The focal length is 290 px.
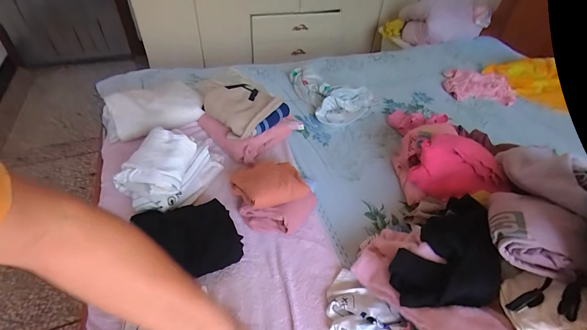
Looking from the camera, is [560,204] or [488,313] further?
[560,204]

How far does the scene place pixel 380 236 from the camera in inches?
30.56

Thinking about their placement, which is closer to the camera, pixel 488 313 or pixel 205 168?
pixel 488 313

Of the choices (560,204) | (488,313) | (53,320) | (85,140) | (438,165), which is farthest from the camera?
(85,140)

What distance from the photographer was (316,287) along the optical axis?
0.692 m

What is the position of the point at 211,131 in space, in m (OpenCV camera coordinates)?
(-0.296, -0.123, 1.065)

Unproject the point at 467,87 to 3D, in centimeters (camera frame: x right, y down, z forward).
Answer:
(87.8, -39.0, 148.5)

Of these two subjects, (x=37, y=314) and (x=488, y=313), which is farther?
(x=37, y=314)

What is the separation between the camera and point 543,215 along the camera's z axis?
1.984 feet

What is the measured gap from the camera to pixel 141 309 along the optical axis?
0.313m

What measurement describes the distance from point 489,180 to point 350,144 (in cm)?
46.0

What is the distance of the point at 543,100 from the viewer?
1.462 meters

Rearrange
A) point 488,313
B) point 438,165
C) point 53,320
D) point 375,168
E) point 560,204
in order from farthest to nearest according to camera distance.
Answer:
point 53,320
point 375,168
point 438,165
point 560,204
point 488,313

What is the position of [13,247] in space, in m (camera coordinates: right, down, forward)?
(-0.250, 0.074, 0.263)

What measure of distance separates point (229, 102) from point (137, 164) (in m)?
0.378

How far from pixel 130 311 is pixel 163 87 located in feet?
3.967

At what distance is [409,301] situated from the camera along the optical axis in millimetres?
589

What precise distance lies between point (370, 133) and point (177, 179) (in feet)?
2.435

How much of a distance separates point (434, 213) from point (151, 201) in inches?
29.59

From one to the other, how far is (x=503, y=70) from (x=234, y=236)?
5.654ft

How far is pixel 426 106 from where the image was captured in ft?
4.548

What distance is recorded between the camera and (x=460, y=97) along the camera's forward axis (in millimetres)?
1455

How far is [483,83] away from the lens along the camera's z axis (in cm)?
151.3
